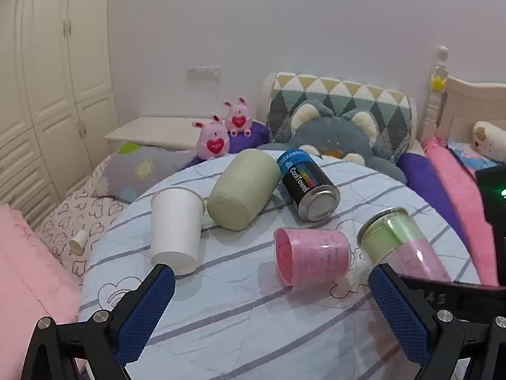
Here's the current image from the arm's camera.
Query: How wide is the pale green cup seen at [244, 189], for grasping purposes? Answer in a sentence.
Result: The pale green cup seen at [244, 189] has a width of 72 mm.
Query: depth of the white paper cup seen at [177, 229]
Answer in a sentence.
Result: From the viewpoint of this photo, the white paper cup seen at [177, 229] is 237 mm away.
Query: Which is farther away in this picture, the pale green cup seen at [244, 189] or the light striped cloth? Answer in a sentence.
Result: Given the pale green cup seen at [244, 189] and the light striped cloth, the farther one from the lens is the pale green cup.
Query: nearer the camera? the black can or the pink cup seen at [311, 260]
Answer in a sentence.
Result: Comparing the black can and the pink cup seen at [311, 260], the smaller distance from the camera belongs to the pink cup.
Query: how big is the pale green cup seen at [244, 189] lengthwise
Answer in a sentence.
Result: Tip to tip, the pale green cup seen at [244, 189] measures about 122 mm.
